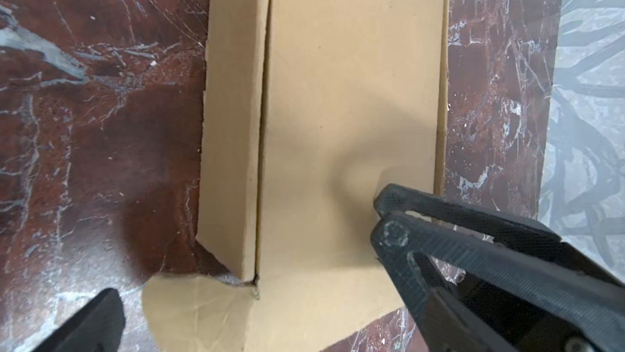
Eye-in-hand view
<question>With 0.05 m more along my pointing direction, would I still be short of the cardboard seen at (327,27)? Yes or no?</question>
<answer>Yes</answer>
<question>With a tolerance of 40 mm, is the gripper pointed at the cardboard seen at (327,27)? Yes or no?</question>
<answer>No</answer>
